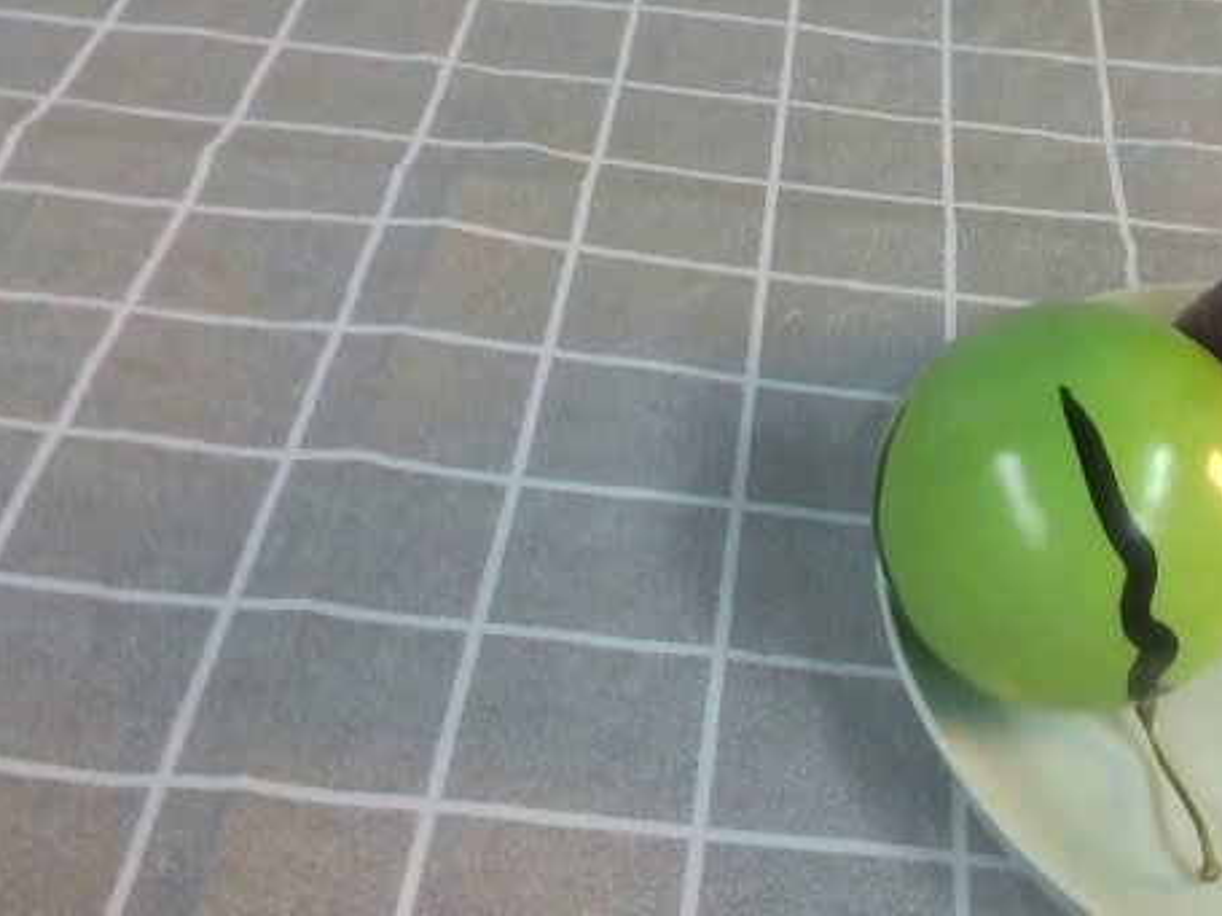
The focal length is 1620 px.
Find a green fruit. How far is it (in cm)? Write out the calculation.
Pixel: (1078, 511)
Endpoints: (1051, 705), (1108, 303)
Size in the image = √((1108 - 1051)² + (705 - 303)²) = 406 px
True size ≈ 7.7 cm
Depth = focal length · true size / size in the image = 1620 · 7.7 / 406 = 30.7 cm
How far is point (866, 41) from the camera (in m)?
0.508
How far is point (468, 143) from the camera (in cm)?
44.9
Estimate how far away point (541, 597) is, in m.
0.336
